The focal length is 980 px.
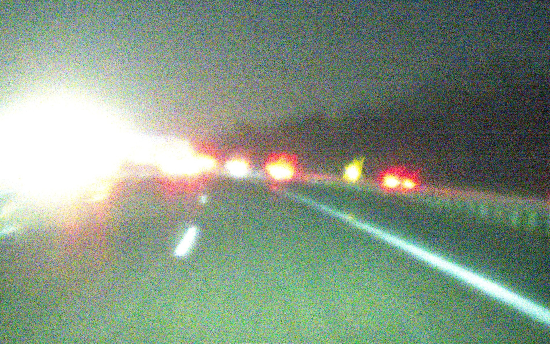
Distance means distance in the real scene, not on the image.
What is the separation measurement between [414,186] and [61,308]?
186 ft

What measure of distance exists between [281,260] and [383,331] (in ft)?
19.2

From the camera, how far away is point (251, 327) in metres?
8.88

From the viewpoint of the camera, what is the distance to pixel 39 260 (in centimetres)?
1386

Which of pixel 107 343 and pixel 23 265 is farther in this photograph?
pixel 23 265

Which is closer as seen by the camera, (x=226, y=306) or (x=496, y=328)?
(x=496, y=328)

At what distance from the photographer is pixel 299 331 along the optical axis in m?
8.65

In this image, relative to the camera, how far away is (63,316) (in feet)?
30.6

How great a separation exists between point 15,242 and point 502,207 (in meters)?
14.2

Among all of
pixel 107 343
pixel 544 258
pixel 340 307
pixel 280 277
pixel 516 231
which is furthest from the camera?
pixel 516 231

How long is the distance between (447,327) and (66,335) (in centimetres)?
337

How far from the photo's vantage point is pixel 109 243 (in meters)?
16.9

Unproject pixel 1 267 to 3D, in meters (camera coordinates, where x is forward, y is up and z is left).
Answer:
(13.33, -1.33, 3.69)

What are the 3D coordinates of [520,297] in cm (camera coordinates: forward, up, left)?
(1082, -141, -273)

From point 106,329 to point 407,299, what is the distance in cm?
359

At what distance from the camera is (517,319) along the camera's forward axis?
9.14m

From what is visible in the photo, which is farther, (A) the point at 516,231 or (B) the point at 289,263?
(A) the point at 516,231

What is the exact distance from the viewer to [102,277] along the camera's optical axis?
40.4 feet

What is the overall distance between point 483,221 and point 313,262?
461 inches

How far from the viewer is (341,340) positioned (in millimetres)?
8171

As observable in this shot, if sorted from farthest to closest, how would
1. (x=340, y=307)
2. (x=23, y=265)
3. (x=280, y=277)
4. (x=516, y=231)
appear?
(x=516, y=231), (x=23, y=265), (x=280, y=277), (x=340, y=307)

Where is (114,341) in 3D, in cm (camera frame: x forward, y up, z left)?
(812, -142, 131)

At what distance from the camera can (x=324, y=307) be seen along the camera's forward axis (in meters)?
10.1
